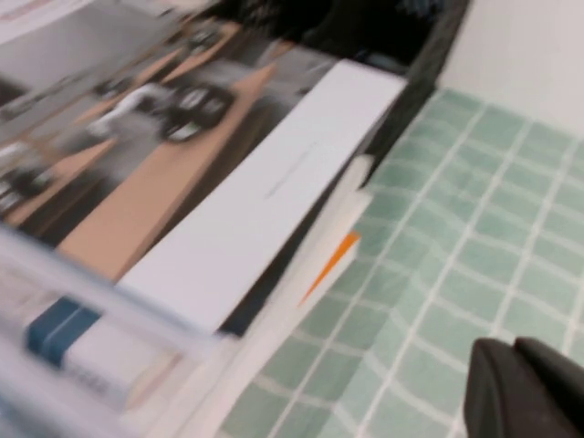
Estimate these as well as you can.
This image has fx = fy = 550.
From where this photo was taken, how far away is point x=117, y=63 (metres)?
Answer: 0.331 m
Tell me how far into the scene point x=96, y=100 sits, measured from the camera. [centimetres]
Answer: 30.3 cm
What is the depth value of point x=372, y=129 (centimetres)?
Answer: 32.0 cm
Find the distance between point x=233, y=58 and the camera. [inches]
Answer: 13.7 in
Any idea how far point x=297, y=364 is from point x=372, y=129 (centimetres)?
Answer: 14.2 cm
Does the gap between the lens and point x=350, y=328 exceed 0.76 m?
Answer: no
